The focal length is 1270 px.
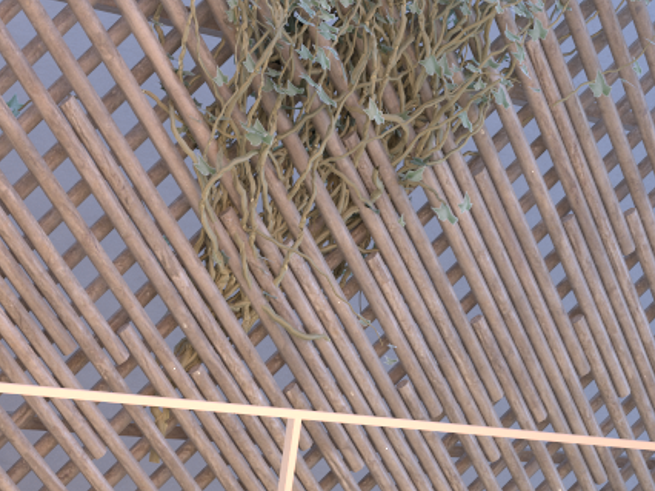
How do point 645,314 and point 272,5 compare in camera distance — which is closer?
point 272,5

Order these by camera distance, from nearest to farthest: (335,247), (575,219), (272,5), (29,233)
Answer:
(29,233)
(272,5)
(335,247)
(575,219)

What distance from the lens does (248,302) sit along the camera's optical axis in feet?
9.70

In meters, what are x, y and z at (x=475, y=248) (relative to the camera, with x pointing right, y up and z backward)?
(0.34, -0.02, -3.25)

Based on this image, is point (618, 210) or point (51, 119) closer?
point (51, 119)

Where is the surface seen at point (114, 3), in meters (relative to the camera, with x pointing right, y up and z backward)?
(-0.42, 0.43, -2.88)

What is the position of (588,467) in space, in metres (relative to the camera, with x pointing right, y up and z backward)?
(0.69, -0.54, -3.52)

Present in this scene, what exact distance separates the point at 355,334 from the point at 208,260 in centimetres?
38

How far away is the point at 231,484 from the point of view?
2929 millimetres

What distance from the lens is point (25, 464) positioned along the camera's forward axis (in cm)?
273

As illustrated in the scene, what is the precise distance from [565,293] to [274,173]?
902 mm

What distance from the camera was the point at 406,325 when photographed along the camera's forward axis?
3.16 meters

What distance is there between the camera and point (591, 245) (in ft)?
11.3

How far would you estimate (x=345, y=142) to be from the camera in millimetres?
3060

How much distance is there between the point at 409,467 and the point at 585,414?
0.54 metres

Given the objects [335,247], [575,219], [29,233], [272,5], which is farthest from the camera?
[575,219]

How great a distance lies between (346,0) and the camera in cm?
297

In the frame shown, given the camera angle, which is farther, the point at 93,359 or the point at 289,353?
the point at 289,353

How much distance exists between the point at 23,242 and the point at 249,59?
0.56m

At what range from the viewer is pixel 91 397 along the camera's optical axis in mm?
1270

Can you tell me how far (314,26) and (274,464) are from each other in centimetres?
84

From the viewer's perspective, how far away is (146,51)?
2.81m

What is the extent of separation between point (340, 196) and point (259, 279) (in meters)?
0.26
